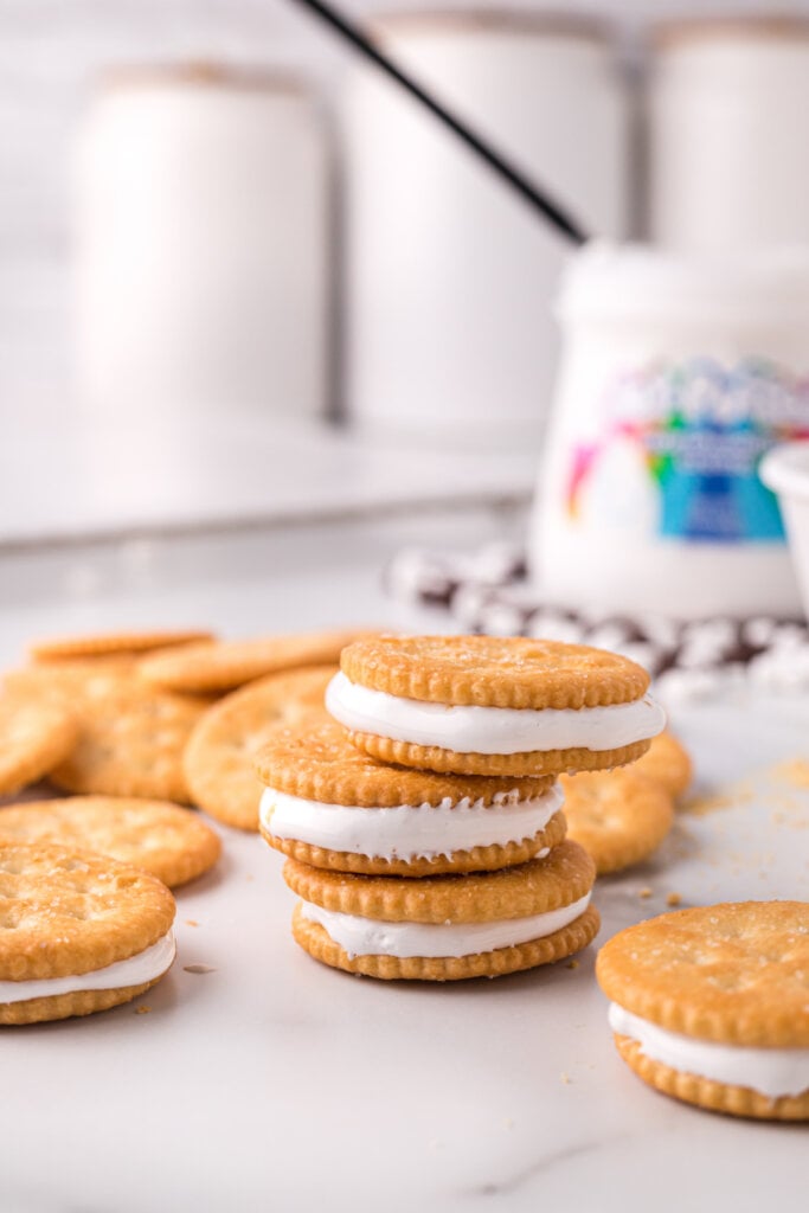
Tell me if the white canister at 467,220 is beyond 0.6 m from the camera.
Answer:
Yes
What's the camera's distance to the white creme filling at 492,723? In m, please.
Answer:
0.362
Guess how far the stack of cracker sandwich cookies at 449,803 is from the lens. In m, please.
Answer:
0.367
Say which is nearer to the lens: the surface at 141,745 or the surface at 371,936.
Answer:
surface at 371,936
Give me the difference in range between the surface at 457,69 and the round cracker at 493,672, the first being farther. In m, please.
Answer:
0.580
